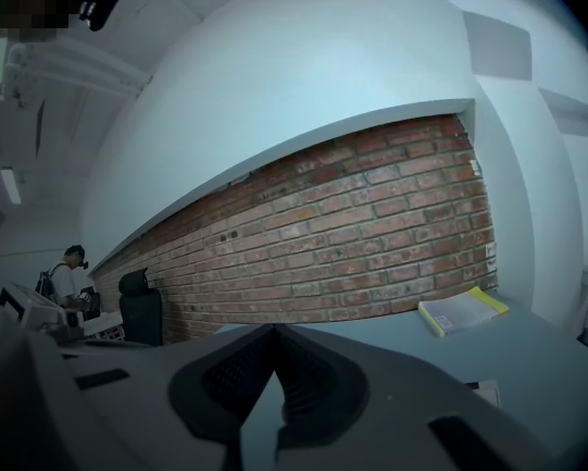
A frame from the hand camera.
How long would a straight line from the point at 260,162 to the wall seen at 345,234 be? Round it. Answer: 41 cm
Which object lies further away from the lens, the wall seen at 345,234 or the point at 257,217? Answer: The point at 257,217, I'd say.
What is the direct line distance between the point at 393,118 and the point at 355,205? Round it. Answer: roughly 33 cm
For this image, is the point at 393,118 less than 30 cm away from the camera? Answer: no
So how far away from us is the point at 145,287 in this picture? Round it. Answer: Roughly 78 cm.
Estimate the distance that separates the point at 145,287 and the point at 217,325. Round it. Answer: 56 cm
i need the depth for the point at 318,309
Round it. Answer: I'd estimate 62 cm.
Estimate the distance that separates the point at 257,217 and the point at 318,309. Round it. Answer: Approximately 46 cm.
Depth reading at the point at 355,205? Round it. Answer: Roughly 57 cm from the viewpoint.
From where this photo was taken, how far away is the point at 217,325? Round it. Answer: About 79 cm.
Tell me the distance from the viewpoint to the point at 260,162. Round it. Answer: I'd say 59 cm.
